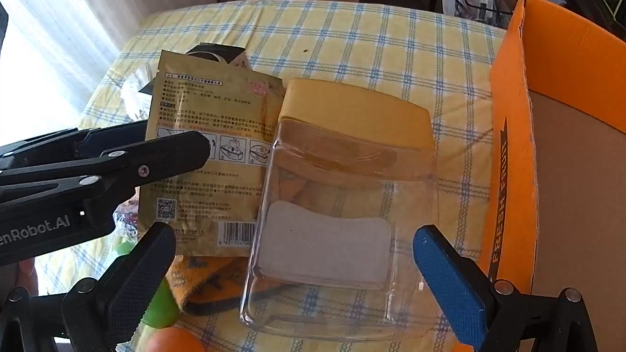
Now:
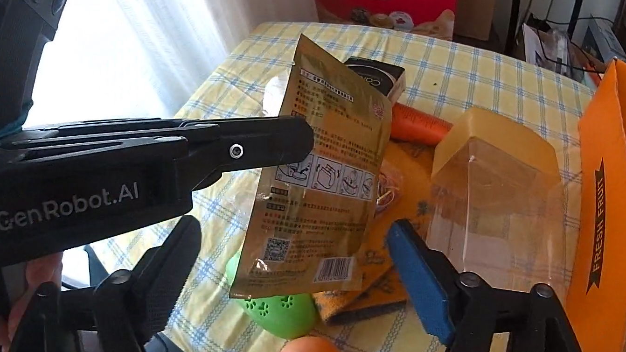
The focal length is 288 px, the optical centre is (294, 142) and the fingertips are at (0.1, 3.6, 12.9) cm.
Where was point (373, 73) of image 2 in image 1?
[213, 58]
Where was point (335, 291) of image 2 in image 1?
[183, 280]
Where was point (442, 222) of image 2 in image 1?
[294, 209]
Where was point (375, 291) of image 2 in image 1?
[227, 282]
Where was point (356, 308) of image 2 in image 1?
[213, 300]
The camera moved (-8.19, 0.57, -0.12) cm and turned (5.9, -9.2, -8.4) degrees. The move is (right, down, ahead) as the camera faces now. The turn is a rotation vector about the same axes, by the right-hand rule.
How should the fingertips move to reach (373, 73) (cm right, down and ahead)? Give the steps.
In image 1: (213, 58)
Lens distortion: too large to triangulate
Depth ~ 20.8 cm
Right of the camera ~ 6.0 cm
Down from the camera ~ -5.2 cm
From the fingertips = (right, down, depth) - fingertips = (6.0, -5.2, 20.8) - (0.1, 3.6, 12.9) = (5.9, -8.8, 7.9) cm
Would the fingertips close on that exact spot? no
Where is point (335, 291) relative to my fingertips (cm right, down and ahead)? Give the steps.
In image 1: (183, 280)
Lens distortion: too large to triangulate
Depth ~ 15.2 cm
Right of the camera ~ 2.4 cm
Down from the camera ~ 8.8 cm
From the fingertips = (right, down, depth) - fingertips = (2.4, 8.8, 15.2) - (0.1, 3.6, 12.9) = (2.3, 5.2, 2.3) cm
Would the fingertips close on that exact spot? no
